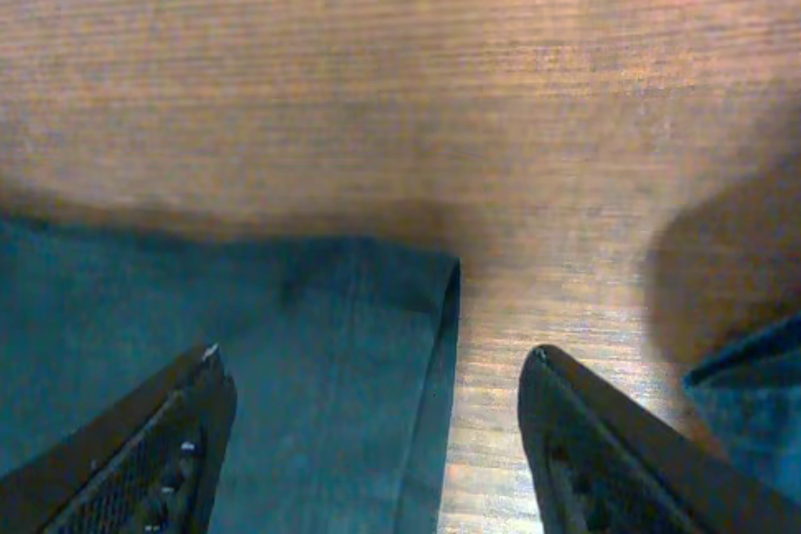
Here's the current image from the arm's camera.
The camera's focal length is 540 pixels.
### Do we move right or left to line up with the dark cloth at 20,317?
left

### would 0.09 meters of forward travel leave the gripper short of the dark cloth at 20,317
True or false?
false

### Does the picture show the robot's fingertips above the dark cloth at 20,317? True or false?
false

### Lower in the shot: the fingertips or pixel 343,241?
the fingertips

